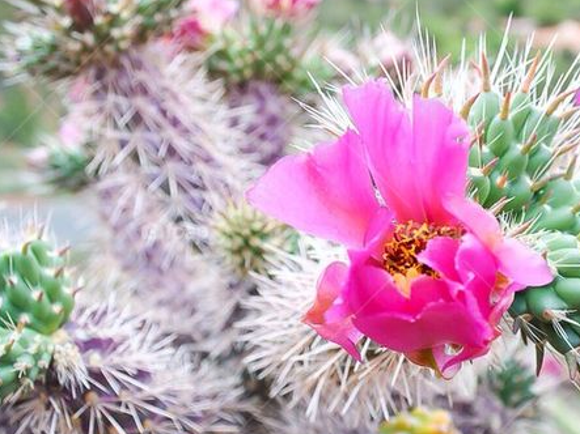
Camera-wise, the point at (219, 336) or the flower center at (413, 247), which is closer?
the flower center at (413, 247)

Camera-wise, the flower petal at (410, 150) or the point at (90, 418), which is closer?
the flower petal at (410, 150)

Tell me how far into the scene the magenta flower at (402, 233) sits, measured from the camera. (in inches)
The camera is 7.6 inches from the magenta flower at (402, 233).

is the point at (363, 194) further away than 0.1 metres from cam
yes

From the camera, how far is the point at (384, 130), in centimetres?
18.3 centimetres.

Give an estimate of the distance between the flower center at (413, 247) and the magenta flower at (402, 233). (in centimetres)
Around 0.4 centimetres.

